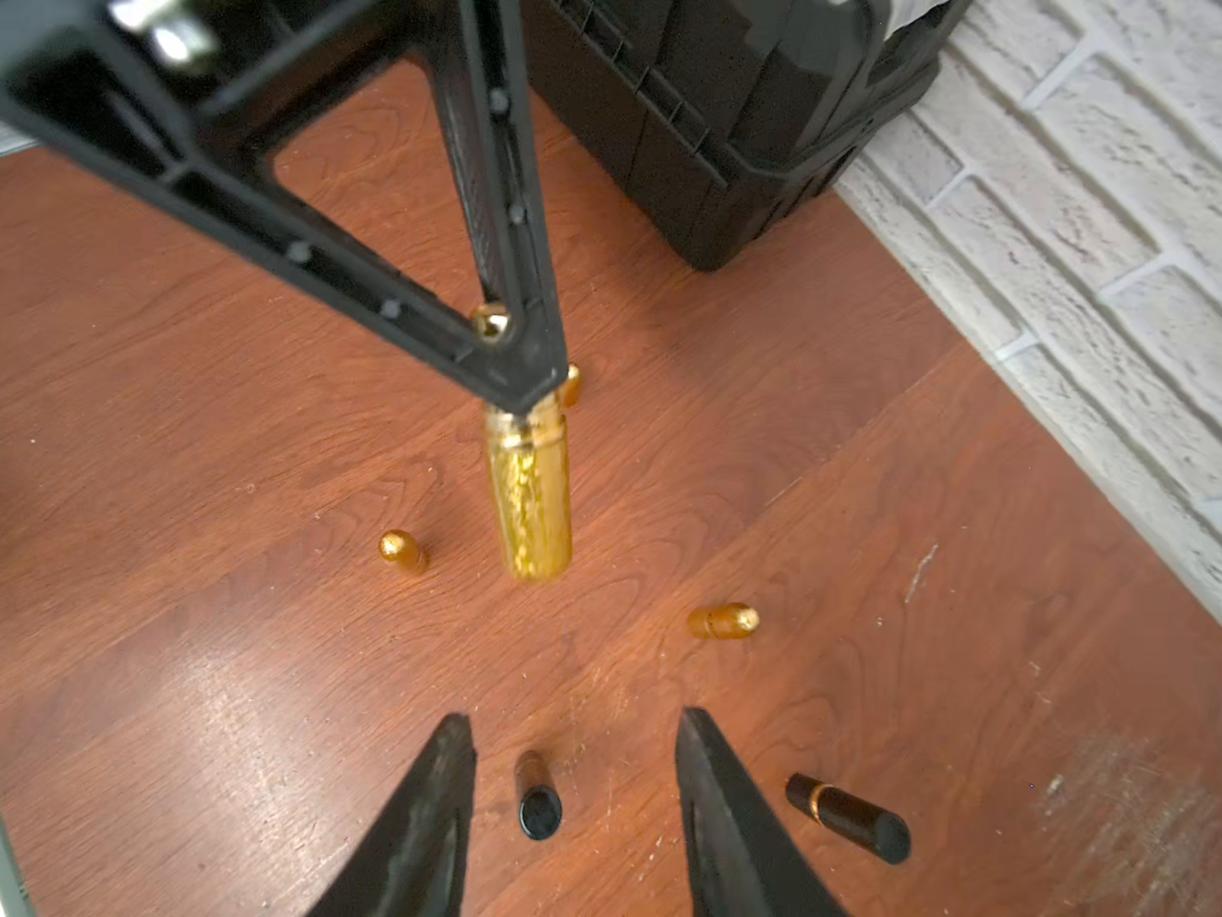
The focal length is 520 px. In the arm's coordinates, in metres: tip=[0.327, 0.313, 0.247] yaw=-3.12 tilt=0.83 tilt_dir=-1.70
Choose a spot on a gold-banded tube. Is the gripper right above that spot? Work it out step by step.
Gold-banded tube: at (522, 437)
Where the gripper would land: (519, 681)
Error right in the image ≈ -0.015 m
Error up in the image ≈ 0.055 m
Image right, in the arm's axes = (cos(yaw), sin(yaw)) = (cos(-3.12), sin(-3.12)) = (-1.000, -0.022)
Image up, in the arm's axes = (-sin(yaw), cos(yaw)) = (0.022, -1.000)
Move = error right × image right + error up × image up = -0.015 × (-1.000, -0.022) + 0.055 × (0.022, -1.000) = (0.016, -0.055) m
Target = tip + move = (0.327, 0.313) + (0.016, -0.055) = (0.343, 0.258) m
Length of the move = √(0.016² + (-0.055)²) = 0.057 m
Lined up (within 0.02 m)? 0.057 ≥ 0.02, so no
